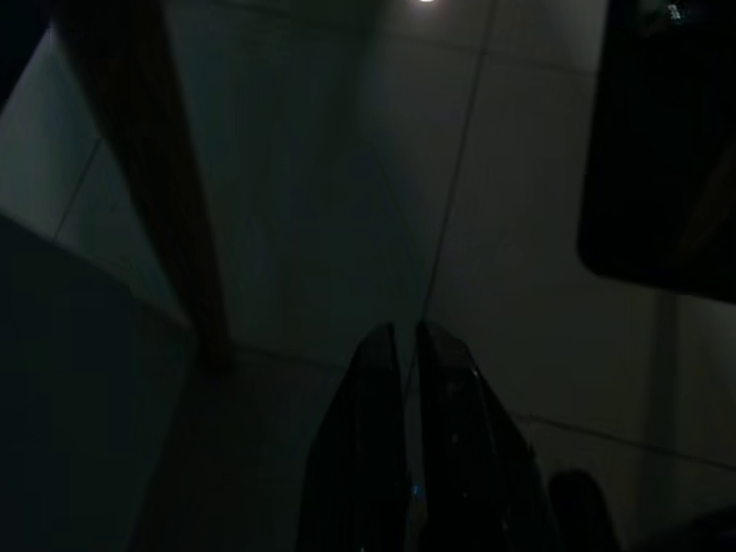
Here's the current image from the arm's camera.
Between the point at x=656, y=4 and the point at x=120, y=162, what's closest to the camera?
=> The nearer one is the point at x=120, y=162.
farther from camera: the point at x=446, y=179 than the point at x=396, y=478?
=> Yes
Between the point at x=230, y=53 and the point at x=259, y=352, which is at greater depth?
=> That's the point at x=230, y=53.
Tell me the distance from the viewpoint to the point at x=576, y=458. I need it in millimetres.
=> Looks like 669 mm.
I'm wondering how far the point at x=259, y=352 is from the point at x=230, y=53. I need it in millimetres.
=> 552 mm or so.
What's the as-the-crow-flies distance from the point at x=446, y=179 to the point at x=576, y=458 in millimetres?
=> Roughly 458 mm in a straight line.
